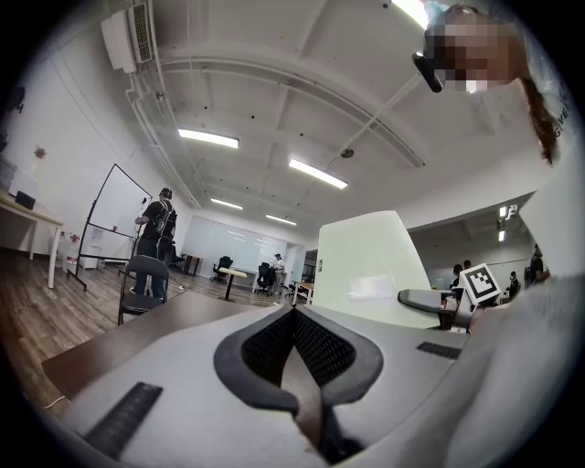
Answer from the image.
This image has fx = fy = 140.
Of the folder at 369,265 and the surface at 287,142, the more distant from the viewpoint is the surface at 287,142.
